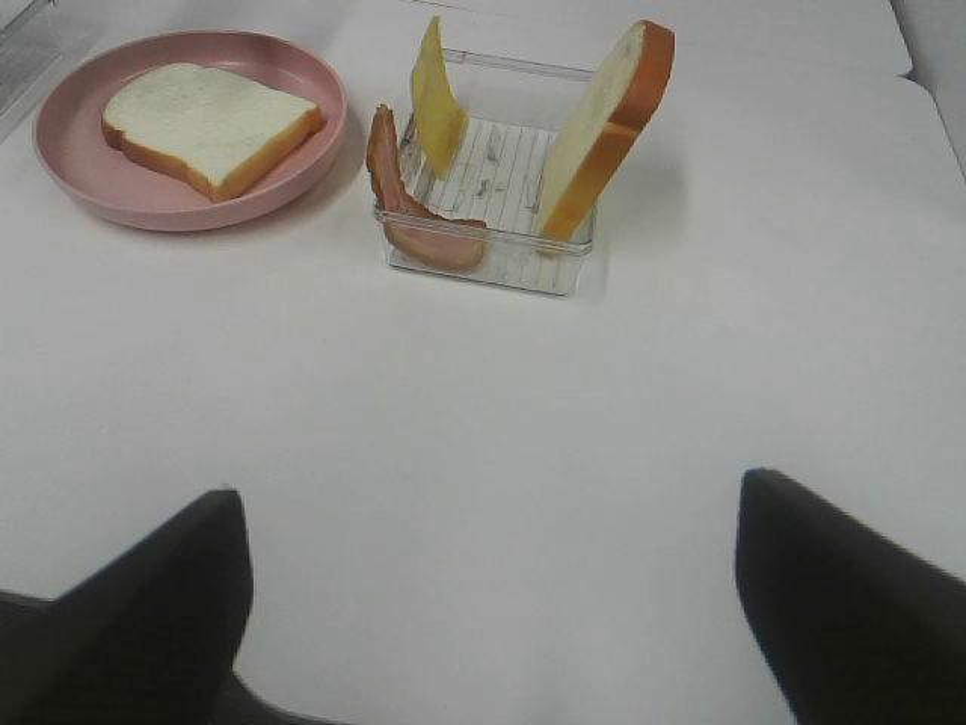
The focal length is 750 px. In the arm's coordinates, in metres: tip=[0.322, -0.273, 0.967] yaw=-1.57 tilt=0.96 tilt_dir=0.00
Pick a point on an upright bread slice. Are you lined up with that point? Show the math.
Upright bread slice: pixel (612, 127)
Where the gripper would land, going straight down: below the image
Offset right in the image ≈ 0.077 m
Offset up in the image ≈ 0.290 m
Image right, in the arm's axes = (cos(yaw), sin(yaw)) = (cos(-1.57), sin(-1.57)) = (0.001, -1.000)
Image up, in the arm's axes = (-sin(yaw), cos(yaw)) = (1.000, 0.001)
Move = offset right · image right + offset up · image up = 0.077 · (0.001, -1.000) + 0.290 · (1.000, 0.001) = (0.290, -0.077) m
Goal = tip + move = (0.322, -0.273) + (0.290, -0.077) = (0.612, -0.350) m
Distance to move = √(0.290² + (-0.077)²) = 0.300 m
Lined up (within 0.02 m)? 0.300 ≥ 0.02, so no
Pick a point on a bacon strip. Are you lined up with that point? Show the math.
Bacon strip: pixel (400, 198)
Where the gripper would land, going straight down: below the image
Offset right in the image ≈ -0.044 m
Offset up in the image ≈ 0.289 m
Image right, in the arm's axes = (cos(yaw), sin(yaw)) = (cos(-1.57), sin(-1.57)) = (0.001, -1.000)
Image up, in the arm's axes = (-sin(yaw), cos(yaw)) = (1.000, 0.001)
Move = offset right · image right + offset up · image up = -0.044 · (0.001, -1.000) + 0.289 · (1.000, 0.001) = (0.289, 0.044) m
Goal = tip + move = (0.322, -0.273) + (0.289, 0.044) = (0.611, -0.229) m
Distance to move = √(0.289² + 0.044²) = 0.292 m
Lined up (within 0.02 m)? 0.292 ≥ 0.02, so no
